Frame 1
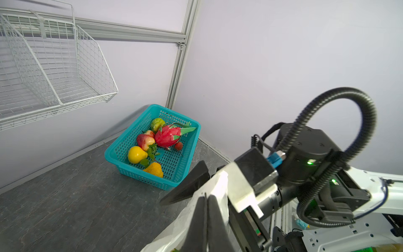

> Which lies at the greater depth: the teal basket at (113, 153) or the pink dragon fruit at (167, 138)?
pink dragon fruit
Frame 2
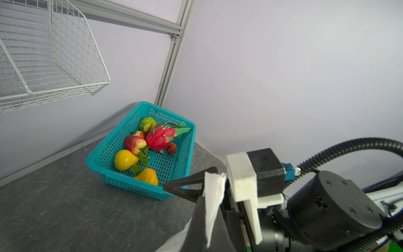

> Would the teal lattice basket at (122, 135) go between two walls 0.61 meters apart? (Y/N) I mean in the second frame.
Y
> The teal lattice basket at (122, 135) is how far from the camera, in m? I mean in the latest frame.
0.479
